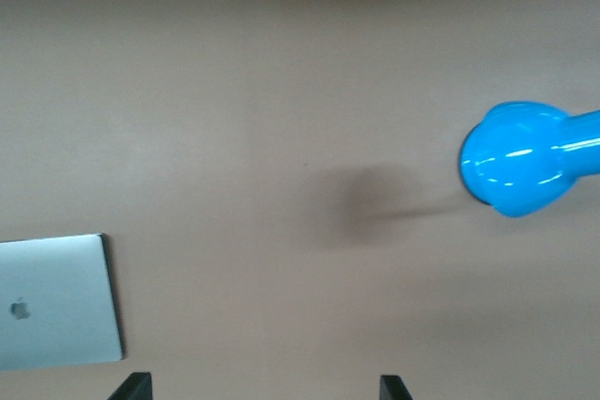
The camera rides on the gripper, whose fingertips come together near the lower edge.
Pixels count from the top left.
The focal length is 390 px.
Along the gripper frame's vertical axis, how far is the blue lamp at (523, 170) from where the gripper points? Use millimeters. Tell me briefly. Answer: It's 104mm up in the gripper's frame.
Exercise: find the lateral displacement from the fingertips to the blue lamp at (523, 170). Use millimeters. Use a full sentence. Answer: The side-to-side move that centers the gripper on the blue lamp at (523, 170) is 233mm right.
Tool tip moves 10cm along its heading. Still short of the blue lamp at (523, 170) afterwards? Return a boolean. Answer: true
